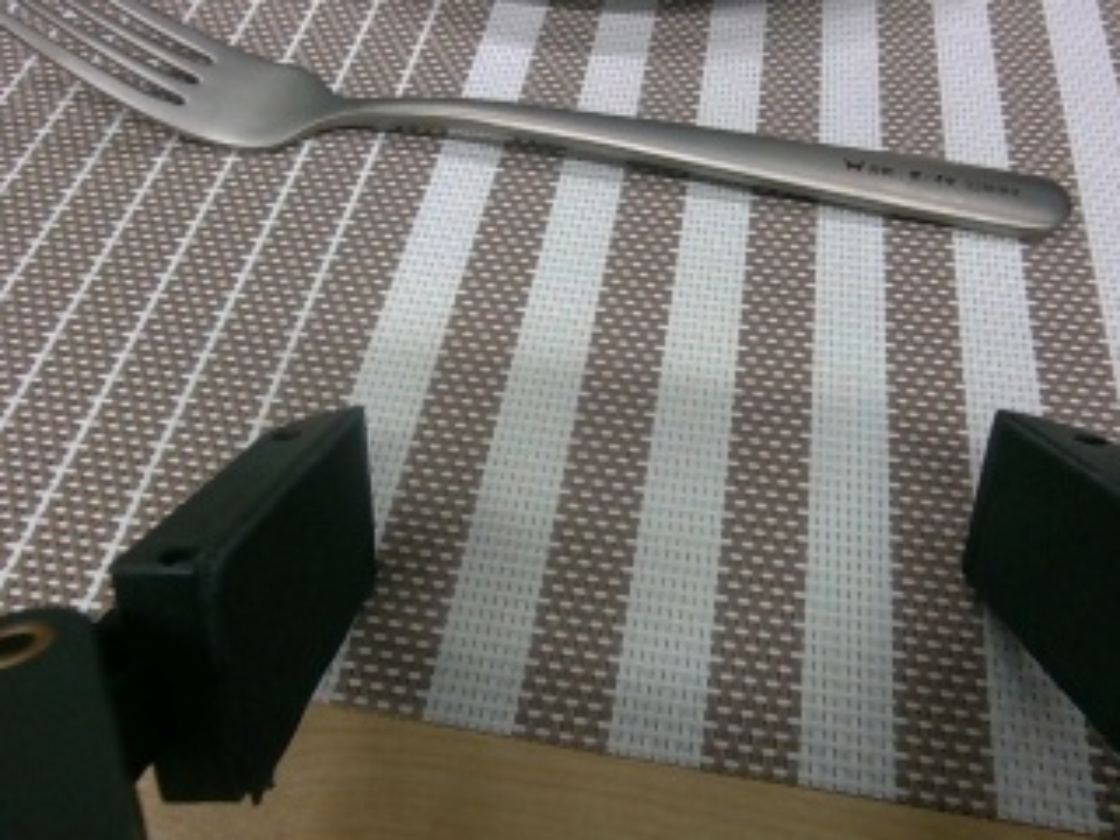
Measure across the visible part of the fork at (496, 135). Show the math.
Actual size ≈ 18.8 cm
Edges: (26, 44), (1022, 237)
Size in pixels = sqrt((1022 - 26)^2 + (237 - 44)^2) = 1015 px
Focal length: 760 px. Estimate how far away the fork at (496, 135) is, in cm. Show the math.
Distance = focal length * actual size / size in pixels = 760 * 18.8 / 1015 = 14.1 cm
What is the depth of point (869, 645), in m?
0.10
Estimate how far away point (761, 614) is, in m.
0.10
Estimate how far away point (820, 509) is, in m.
0.10
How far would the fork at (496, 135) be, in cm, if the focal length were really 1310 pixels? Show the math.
Distance = focal length * actual size / size in pixels = 1310 * 18.8 / 1015 = 24.3 cm
